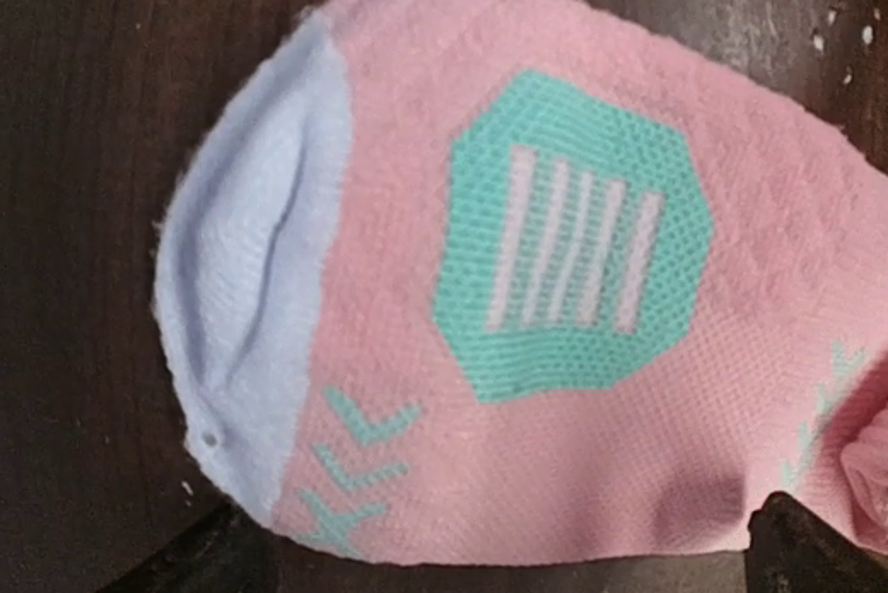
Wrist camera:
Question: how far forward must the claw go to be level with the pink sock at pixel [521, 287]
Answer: 0.007 metres

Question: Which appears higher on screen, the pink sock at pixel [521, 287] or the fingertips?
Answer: The pink sock at pixel [521, 287]

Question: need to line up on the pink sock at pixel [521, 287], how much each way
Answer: Right by 0.001 metres, then up by 0.047 metres

